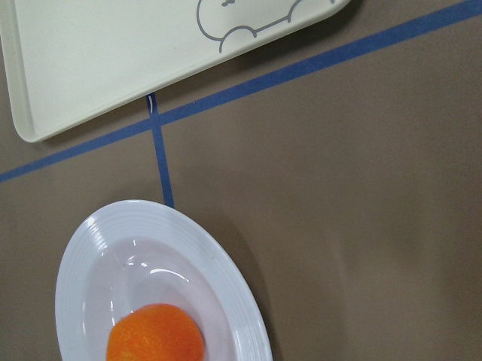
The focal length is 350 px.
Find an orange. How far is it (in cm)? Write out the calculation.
Pixel: (158, 332)
Edges: (111, 332), (199, 332)
Size in the image = 199 - 111 = 88 px
Actual size ≈ 6.5 cm
Depth = focal length · actual size / size in the image = 350 · 6.5 / 88 = 25.9 cm
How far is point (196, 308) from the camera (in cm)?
27.4
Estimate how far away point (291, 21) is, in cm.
23.2
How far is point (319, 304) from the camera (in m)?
0.235
